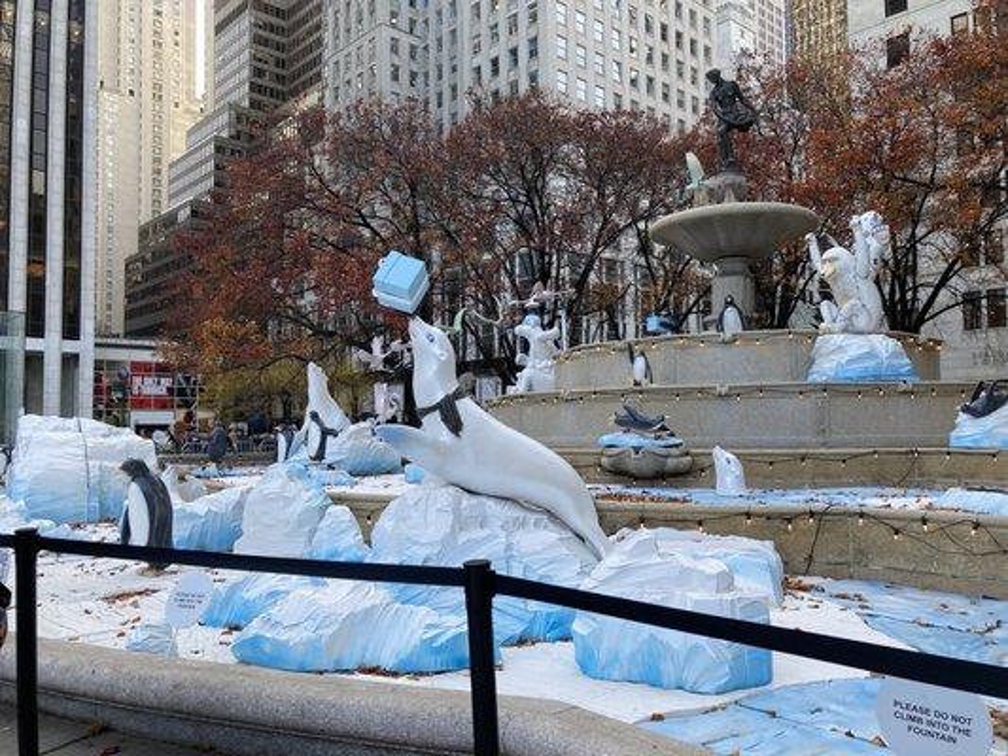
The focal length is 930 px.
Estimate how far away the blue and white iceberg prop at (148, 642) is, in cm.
605.1
